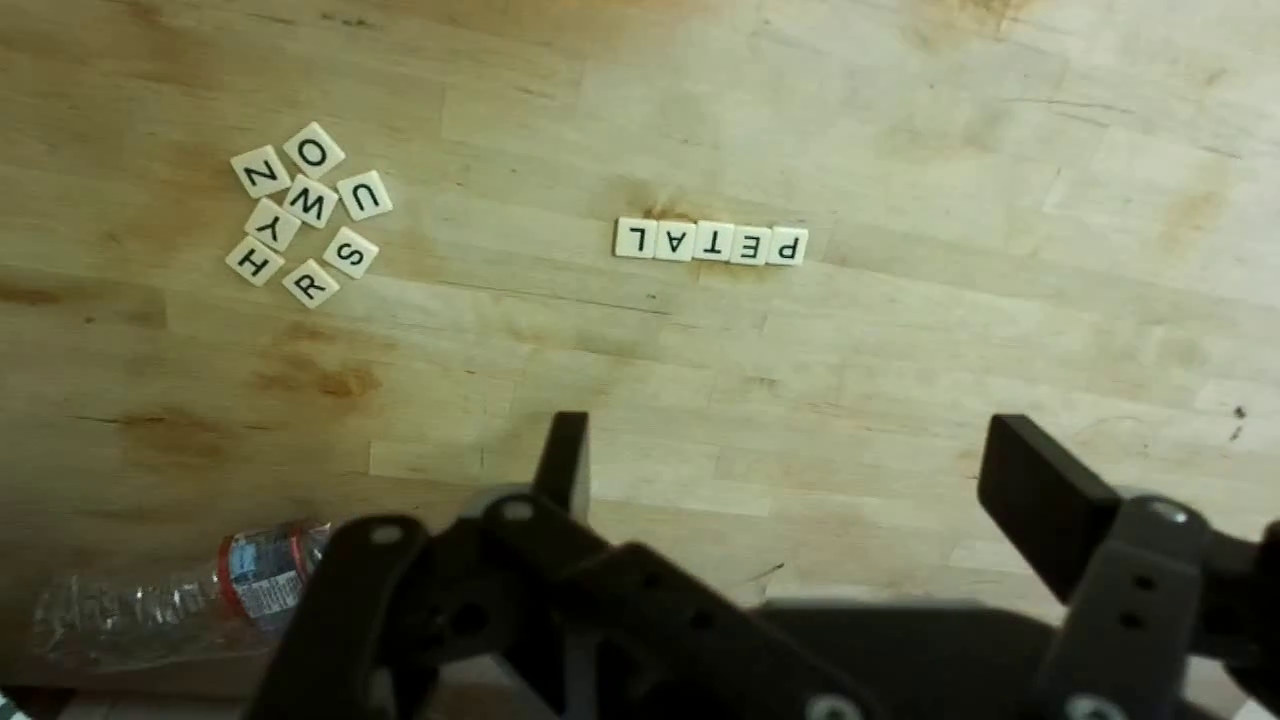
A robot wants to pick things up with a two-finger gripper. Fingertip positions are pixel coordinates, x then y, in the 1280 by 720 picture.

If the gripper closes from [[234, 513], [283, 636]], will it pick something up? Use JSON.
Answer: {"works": true}

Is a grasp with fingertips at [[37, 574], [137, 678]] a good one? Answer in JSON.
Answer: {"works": false, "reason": "slips"}

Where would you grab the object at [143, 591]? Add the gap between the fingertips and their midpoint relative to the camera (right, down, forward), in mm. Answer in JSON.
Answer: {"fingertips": [[200, 528], [283, 637]], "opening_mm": 85, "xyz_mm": [-214, 119, 392]}

